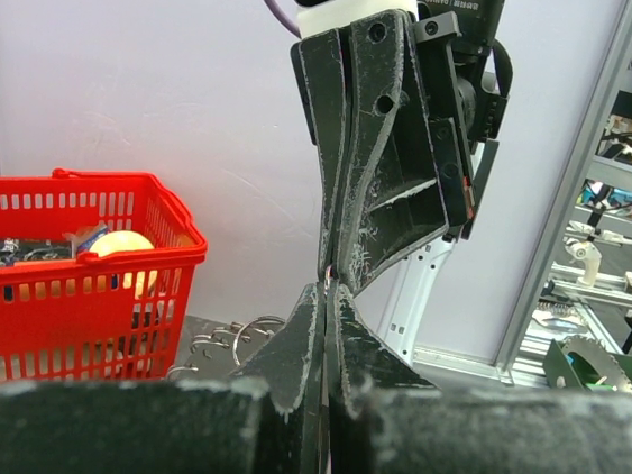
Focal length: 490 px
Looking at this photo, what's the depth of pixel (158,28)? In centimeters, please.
79.3

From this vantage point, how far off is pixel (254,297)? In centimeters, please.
94.1

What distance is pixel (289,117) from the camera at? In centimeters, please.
81.2

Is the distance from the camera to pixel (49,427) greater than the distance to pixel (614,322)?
no

